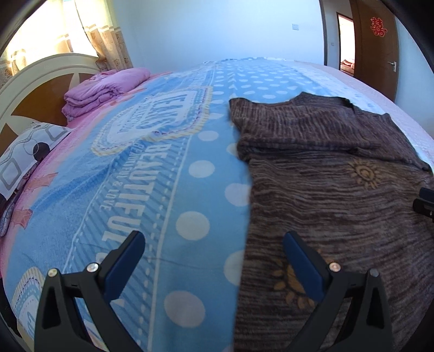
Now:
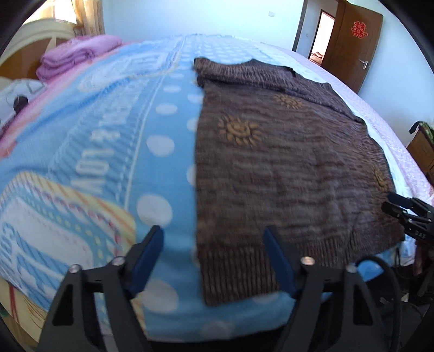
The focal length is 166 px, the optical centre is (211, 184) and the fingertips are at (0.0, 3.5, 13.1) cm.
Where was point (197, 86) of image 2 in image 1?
[237, 159]
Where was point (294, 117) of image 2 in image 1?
[375, 210]
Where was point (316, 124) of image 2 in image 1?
[399, 218]
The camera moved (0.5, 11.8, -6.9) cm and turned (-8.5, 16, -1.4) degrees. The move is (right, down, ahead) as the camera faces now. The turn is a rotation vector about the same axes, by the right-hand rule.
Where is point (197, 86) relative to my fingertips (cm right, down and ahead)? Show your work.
In image 1: (237, 159)
Lens distortion: too large to triangulate
Estimated depth ≈ 25.7 cm
Right of the camera ≈ -2.6 cm
Down from the camera ≈ -17.4 cm
Offset = (right, down, depth) - fingertips = (-2.6, -17.4, 25.7) - (0.0, 3.5, 13.1) = (-2.6, -20.9, 12.6) cm
Would closing now pinch that exact spot? no
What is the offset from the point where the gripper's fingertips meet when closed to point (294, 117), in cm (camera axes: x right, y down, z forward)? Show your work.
In image 1: (375, 210)
Lens distortion: too large to triangulate
Estimated depth ≈ 22.4 cm
Right of the camera ≈ 13.1 cm
Down from the camera ≈ -10.7 cm
Offset = (right, down, depth) - fingertips = (13.1, -10.7, 22.4) - (0.0, 3.5, 13.1) = (13.1, -14.2, 9.3) cm
Would closing now pinch that exact spot? no
